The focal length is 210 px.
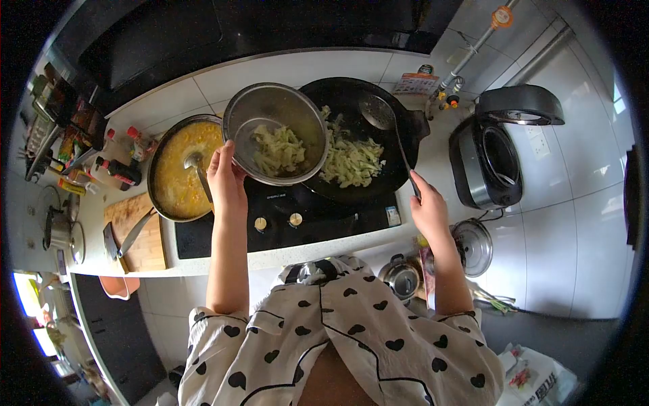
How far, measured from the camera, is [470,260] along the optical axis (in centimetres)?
86.8

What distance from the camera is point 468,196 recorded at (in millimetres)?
601

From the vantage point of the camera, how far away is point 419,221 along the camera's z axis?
33.4 cm

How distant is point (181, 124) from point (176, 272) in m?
0.475

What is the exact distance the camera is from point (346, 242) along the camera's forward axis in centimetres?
61.9

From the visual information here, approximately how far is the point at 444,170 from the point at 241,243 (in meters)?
0.767

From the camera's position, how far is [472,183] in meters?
0.549

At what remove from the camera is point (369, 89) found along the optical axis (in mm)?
537

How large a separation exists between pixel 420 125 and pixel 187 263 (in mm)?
816

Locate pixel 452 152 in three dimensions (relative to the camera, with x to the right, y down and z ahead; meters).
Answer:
(0.510, -0.172, 0.665)

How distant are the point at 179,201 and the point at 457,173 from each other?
91.0 centimetres

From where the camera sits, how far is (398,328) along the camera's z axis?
21.7cm

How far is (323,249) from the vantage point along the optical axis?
61.1cm

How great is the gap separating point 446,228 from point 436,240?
3.0cm

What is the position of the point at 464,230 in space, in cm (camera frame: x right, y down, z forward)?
(81.4, 18.8, 95.1)

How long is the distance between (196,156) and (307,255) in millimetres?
435

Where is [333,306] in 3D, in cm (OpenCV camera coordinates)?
(2.3, 17.8, 30.7)

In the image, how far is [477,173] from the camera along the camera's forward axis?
0.514m
